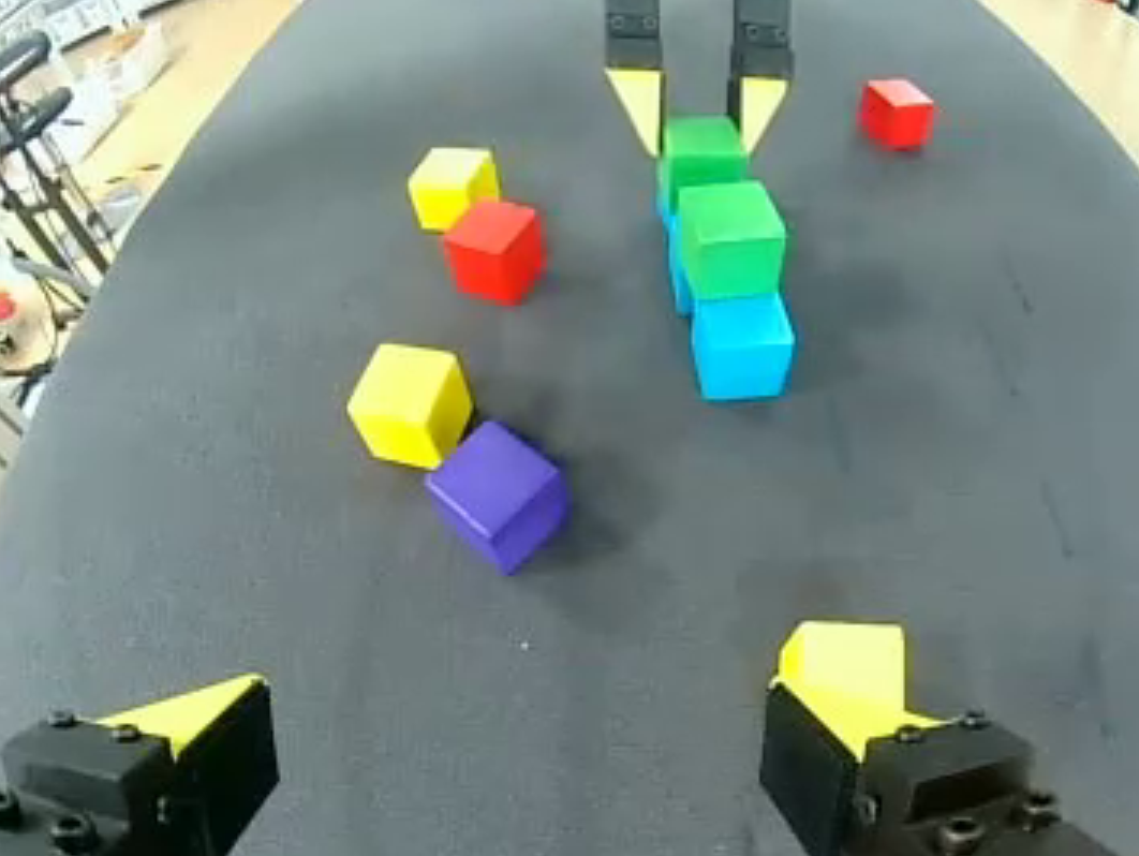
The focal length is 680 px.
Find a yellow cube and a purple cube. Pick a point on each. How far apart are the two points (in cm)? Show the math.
Yellow cube: at (410, 407), depth ≈ 21.7 cm
Purple cube: at (497, 487), depth ≈ 19.8 cm
Gap in the image plane ≈ 3.8 cm
Depth gap = 21.7 - 19.8 = 1.9 cm
Distance = sqrt(gap in the image plane^2 + depth gap^2) = sqrt(3.8^2 + 1.9^2) = 4.2 cm
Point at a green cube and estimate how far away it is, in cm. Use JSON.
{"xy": [731, 233], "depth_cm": 20.4}
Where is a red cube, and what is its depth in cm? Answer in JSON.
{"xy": [497, 246], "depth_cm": 25.7}
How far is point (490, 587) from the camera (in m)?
0.214
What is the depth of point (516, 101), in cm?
37.5
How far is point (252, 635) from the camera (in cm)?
21.4
